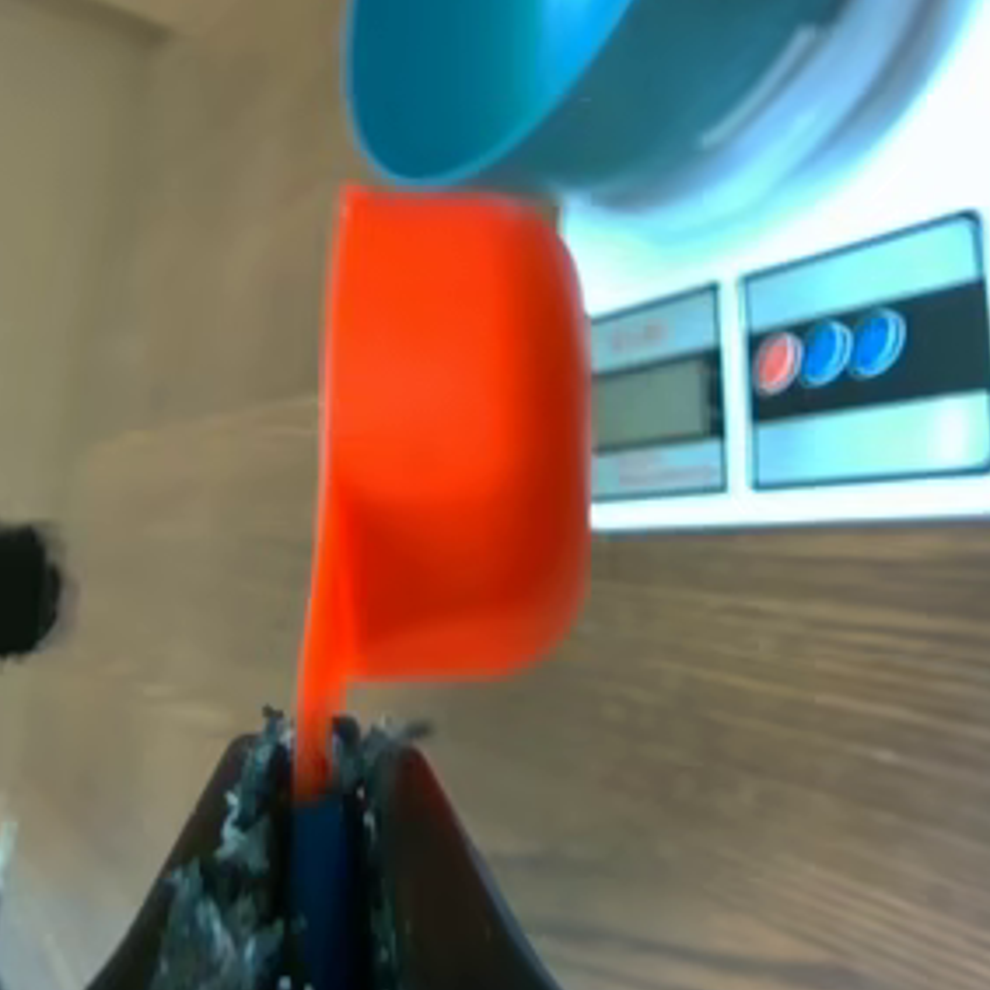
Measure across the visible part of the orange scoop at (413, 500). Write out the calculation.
Real span ≈ 2.4 cm
Endpoints: (320, 493), (585, 514)
Span in pixels = sqrt((585 - 320)^2 + (514 - 493)^2) = 266 px
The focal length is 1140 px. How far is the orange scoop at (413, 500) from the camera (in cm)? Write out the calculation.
Distance from the camera = focal length * real span / span in pixels = 1140 * 2.4 / 266 = 10.3 cm
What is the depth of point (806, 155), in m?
0.271
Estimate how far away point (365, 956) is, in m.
0.071
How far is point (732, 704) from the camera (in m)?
0.292
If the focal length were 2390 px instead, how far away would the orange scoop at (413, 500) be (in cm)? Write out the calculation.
Distance from the camera = focal length * real span / span in pixels = 2390 * 2.4 / 266 = 21.6 cm
